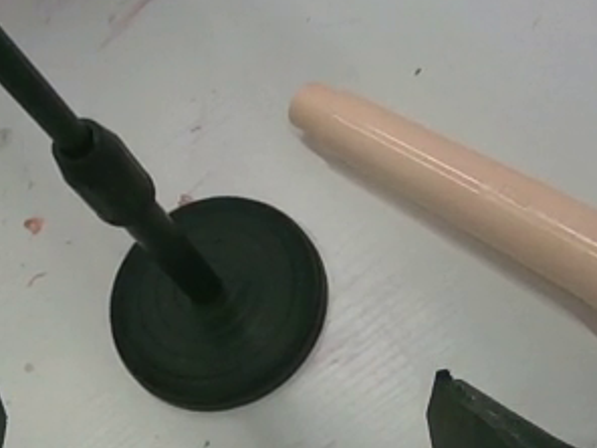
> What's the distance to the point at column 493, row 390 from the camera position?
Roughly 13.5 inches.
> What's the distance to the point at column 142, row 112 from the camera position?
Roughly 18.2 inches.
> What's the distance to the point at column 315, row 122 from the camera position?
Roughly 15.8 inches.
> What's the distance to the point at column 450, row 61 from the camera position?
Roughly 16.8 inches.
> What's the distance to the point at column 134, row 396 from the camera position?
Roughly 15.0 inches.
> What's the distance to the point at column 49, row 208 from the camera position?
Roughly 17.6 inches.
